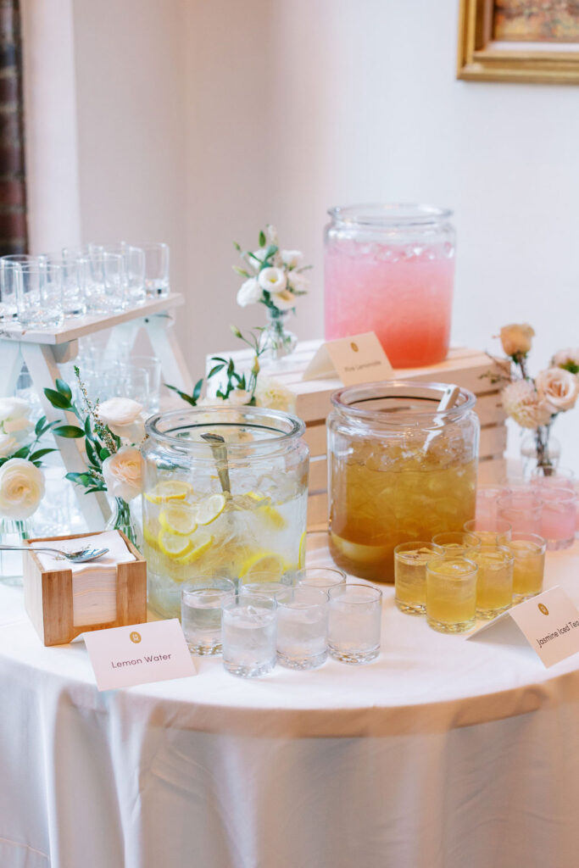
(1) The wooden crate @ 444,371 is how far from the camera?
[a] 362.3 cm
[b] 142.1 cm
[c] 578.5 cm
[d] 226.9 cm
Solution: d
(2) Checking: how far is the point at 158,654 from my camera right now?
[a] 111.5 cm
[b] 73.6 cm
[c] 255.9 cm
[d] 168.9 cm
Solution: d
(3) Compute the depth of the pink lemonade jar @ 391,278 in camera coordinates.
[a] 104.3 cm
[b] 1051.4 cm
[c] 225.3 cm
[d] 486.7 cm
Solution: c
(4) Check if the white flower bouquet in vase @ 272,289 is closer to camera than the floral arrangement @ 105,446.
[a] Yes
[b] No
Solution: b
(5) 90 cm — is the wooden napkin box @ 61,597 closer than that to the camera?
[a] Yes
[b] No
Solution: b
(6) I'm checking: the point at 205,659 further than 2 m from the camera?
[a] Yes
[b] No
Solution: b
